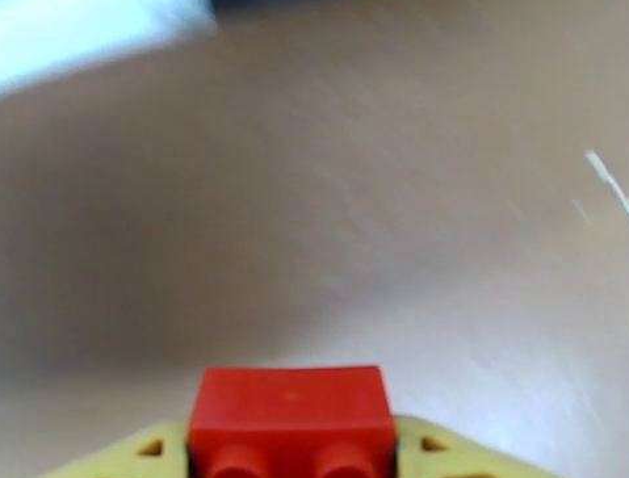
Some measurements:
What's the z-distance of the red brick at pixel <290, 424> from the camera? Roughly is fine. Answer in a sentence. Measured from the camera, the red brick at pixel <290, 424> is 8 cm away.
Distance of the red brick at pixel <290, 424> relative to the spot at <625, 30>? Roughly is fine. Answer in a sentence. The actual distance between the spot at <625, 30> and the red brick at pixel <290, 424> is close to 23 cm.
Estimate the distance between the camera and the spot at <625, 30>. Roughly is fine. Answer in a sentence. The spot at <625, 30> appears at a camera distance of 21 cm.
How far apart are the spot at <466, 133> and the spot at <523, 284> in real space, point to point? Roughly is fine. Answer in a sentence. Going straight from the spot at <466, 133> to the spot at <523, 284> covers 6 cm.
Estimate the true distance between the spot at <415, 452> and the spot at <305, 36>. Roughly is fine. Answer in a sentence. The actual distance between the spot at <415, 452> and the spot at <305, 36> is close to 16 cm.
